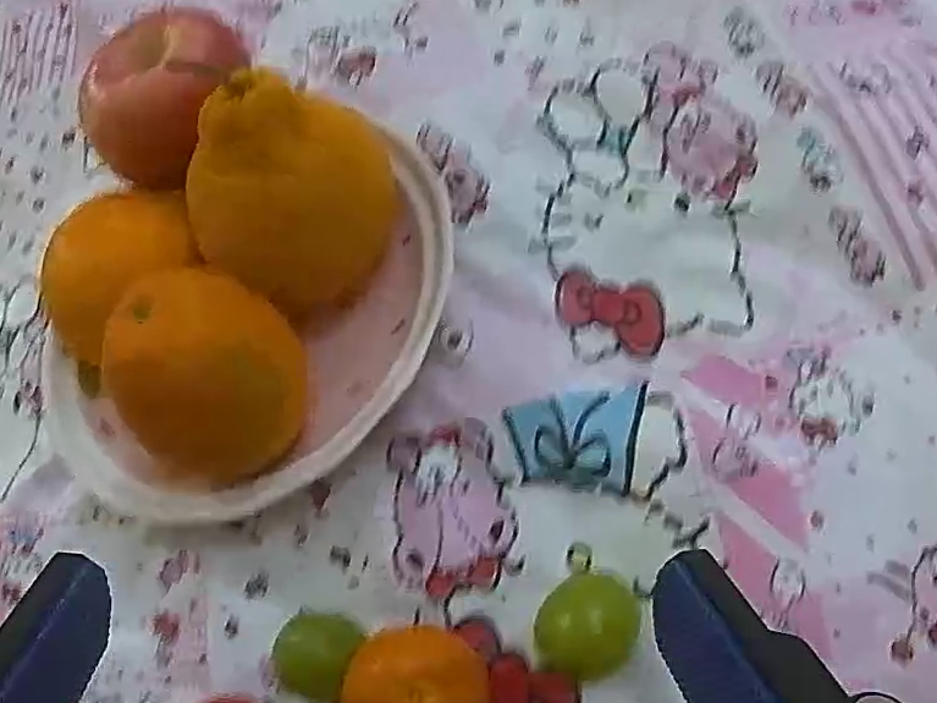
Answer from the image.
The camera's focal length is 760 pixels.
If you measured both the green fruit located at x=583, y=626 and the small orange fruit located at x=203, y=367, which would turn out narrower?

The green fruit.

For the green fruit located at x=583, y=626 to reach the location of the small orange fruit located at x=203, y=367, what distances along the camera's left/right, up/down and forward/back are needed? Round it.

12 cm left, 7 cm up, 4 cm forward.

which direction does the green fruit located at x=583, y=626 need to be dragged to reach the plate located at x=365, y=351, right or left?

Left.

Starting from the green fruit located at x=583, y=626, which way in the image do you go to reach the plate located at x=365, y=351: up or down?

Up.

